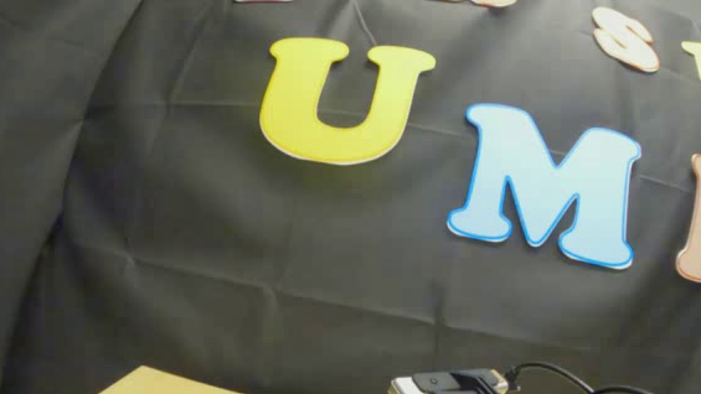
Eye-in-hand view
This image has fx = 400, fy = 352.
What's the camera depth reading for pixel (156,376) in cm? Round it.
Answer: About 62 cm.
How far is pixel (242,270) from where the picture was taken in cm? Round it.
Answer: Pixel (242,270) sits about 80 cm away.
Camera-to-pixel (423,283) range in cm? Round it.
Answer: Looks like 78 cm.
